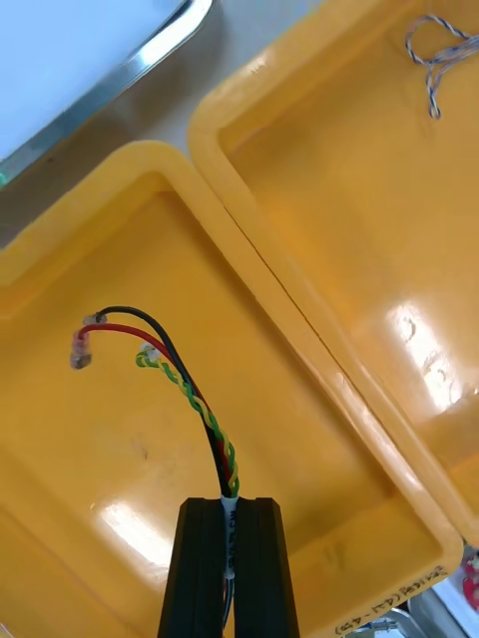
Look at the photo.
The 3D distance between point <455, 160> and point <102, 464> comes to 339 millimeters.
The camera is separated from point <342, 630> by 283 millimeters.
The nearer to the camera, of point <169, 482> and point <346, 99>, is point <346, 99>.
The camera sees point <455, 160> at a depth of 261 millimeters.
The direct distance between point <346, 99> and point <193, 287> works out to 159 millimeters.
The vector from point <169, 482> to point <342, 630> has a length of 165 millimeters.
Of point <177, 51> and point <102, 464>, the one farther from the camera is point <102, 464>.
